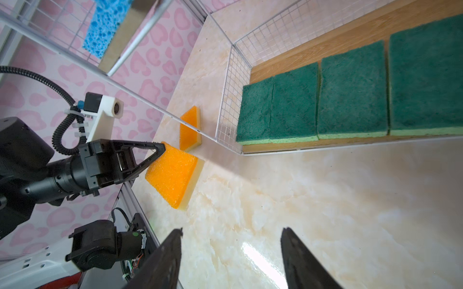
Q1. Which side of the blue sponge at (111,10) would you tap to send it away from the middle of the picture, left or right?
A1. right

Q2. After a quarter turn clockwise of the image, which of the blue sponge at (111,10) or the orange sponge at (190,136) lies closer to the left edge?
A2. the orange sponge

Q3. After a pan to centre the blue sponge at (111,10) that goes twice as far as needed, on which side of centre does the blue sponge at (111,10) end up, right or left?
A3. right

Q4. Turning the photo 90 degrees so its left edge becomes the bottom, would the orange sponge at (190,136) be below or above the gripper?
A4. below

